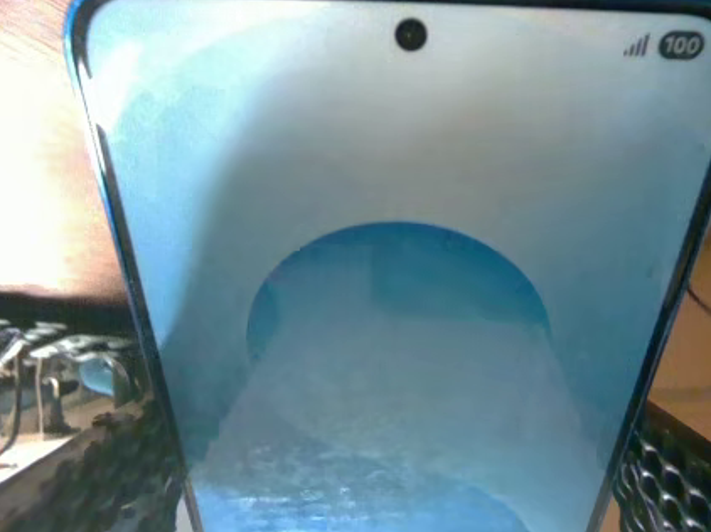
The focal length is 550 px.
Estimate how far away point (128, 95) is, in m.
0.061
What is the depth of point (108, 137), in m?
0.063
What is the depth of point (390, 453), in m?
0.087
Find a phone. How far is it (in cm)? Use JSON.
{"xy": [410, 160], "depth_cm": 6.4}
